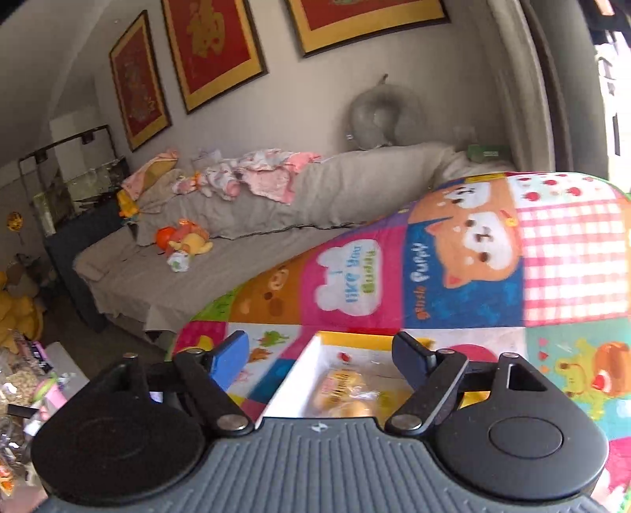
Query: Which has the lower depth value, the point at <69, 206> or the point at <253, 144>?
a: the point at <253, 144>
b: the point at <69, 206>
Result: a
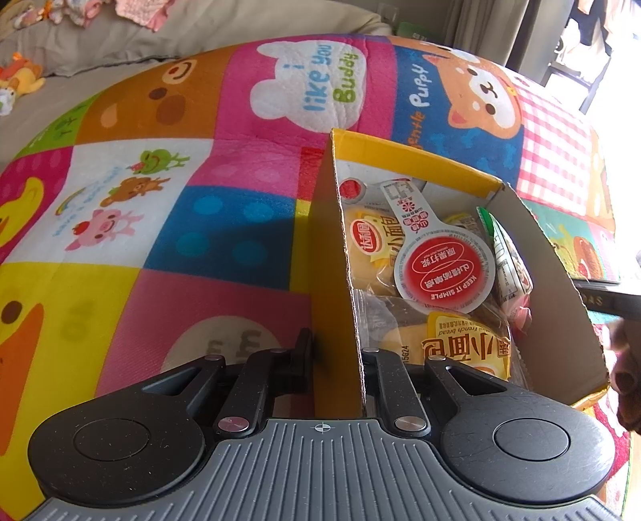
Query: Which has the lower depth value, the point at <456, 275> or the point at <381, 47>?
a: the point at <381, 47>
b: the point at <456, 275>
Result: b
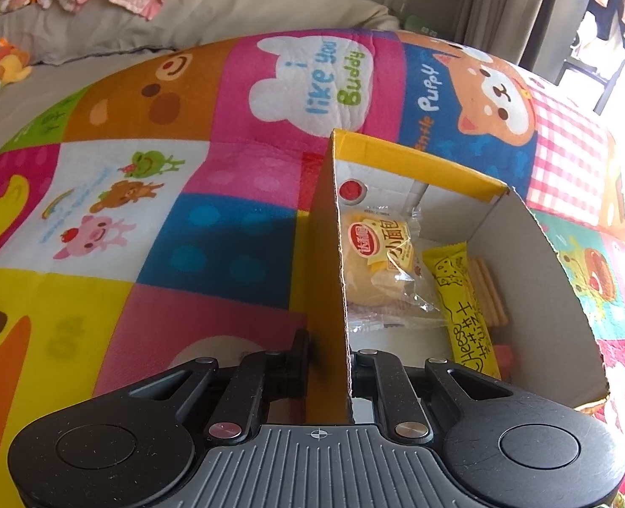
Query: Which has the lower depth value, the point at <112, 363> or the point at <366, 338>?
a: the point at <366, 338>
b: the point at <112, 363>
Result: b
